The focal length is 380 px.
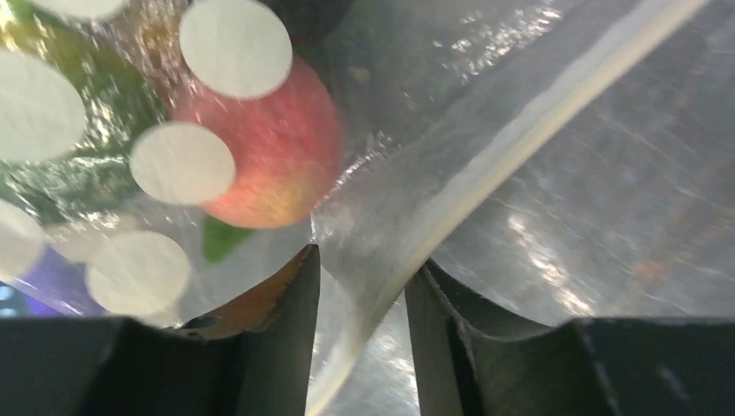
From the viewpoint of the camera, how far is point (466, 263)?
0.179m

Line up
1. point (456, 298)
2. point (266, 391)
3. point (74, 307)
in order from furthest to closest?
point (74, 307), point (456, 298), point (266, 391)

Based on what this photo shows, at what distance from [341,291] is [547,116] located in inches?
4.91

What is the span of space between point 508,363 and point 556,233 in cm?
13.9

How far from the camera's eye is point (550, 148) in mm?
165

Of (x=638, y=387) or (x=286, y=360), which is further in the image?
(x=286, y=360)

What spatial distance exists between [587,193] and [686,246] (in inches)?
1.70

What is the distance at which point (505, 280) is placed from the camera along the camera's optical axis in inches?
6.89

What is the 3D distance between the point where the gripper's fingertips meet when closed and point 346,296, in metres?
0.046

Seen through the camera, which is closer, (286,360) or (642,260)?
(286,360)

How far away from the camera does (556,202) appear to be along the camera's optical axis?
0.166 metres

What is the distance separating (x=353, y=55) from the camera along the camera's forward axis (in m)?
0.187

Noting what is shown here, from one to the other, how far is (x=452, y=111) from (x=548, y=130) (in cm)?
4.3

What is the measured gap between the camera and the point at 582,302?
16.6 cm

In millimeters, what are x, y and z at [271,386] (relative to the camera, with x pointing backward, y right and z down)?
(-70, -18, 33)

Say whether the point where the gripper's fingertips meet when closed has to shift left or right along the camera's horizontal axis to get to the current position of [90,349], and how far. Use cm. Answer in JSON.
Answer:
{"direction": "left", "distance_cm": 2.2}

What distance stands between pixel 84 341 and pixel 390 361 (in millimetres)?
180

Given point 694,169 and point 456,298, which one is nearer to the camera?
point 456,298

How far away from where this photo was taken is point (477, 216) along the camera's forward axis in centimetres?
17.6

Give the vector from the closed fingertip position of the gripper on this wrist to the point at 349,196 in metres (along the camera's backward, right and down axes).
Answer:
(-0.034, -0.006, -0.023)

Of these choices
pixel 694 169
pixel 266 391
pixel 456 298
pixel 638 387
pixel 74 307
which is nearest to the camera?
pixel 638 387

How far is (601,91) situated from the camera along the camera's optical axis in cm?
15.7

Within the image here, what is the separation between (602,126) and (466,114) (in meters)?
0.057

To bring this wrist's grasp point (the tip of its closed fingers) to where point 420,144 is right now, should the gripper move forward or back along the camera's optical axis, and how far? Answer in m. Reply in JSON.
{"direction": "forward", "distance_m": 0.028}

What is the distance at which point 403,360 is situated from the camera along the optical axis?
19.3 centimetres

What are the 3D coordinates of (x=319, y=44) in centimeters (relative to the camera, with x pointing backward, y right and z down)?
(-19.1, -2.4, -8.4)

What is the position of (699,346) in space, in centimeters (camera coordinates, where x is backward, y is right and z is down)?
(-3.2, 2.9, 1.2)
